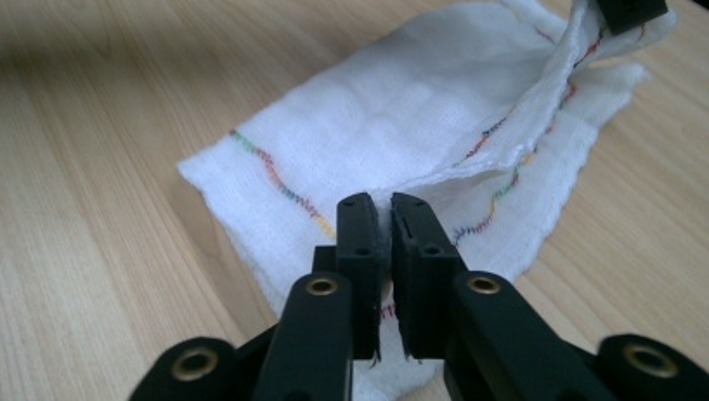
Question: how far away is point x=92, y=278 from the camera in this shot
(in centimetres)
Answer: It's about 14.7 centimetres away.

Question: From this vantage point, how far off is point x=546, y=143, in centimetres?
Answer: The depth is 21.8 centimetres.

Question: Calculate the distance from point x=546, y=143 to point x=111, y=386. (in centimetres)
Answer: About 23.6 centimetres apart.

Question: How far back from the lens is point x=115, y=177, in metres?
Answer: About 0.170 metres from the camera.

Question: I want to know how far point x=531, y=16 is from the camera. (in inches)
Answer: It's roughly 11.1 inches from the lens.

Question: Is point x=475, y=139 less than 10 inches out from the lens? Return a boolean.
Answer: True

